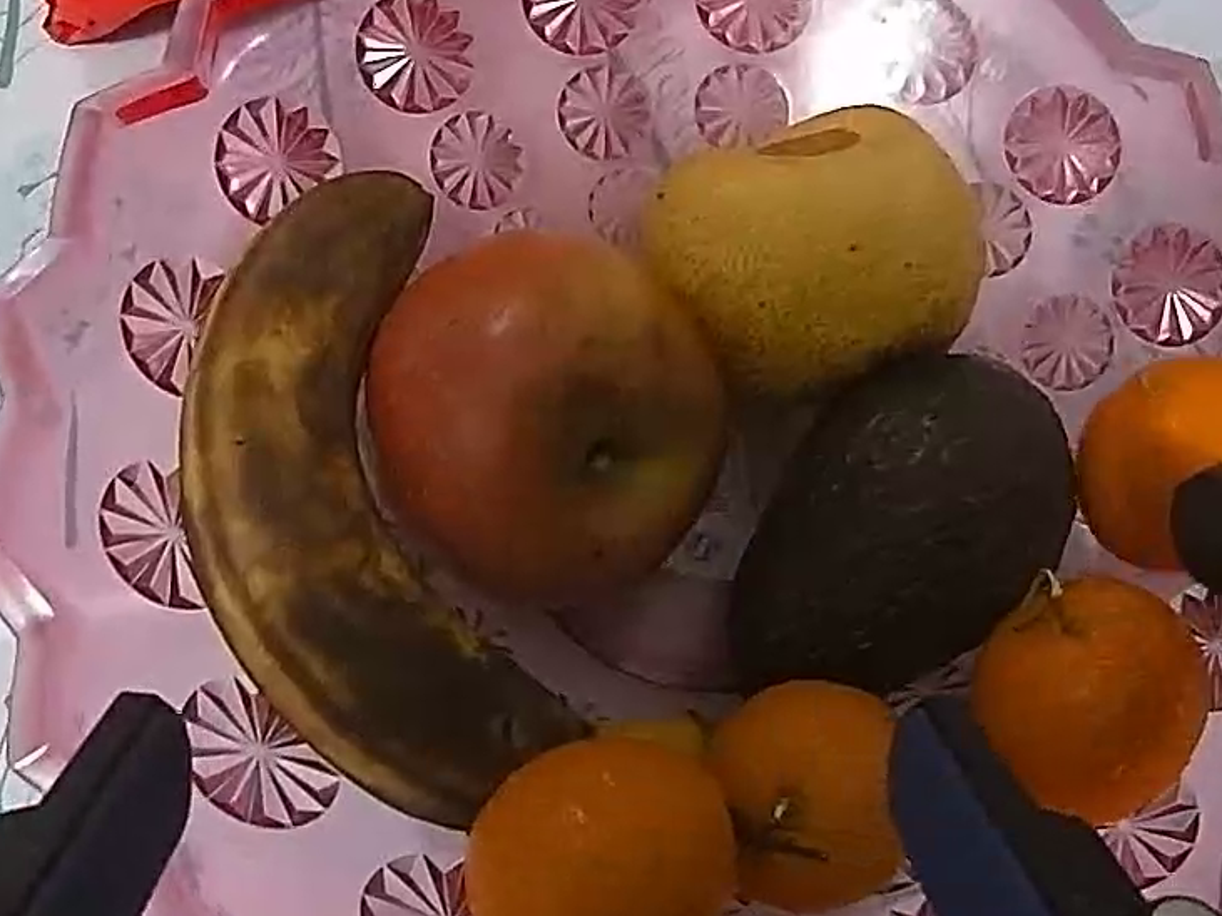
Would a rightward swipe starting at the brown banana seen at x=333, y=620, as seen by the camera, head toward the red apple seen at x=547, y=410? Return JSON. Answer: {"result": "yes"}
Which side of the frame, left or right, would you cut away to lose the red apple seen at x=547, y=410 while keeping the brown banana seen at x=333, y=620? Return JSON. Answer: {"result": "right"}
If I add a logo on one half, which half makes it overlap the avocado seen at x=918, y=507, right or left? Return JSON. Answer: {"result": "right"}
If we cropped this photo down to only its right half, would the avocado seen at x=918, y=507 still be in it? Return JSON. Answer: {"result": "yes"}
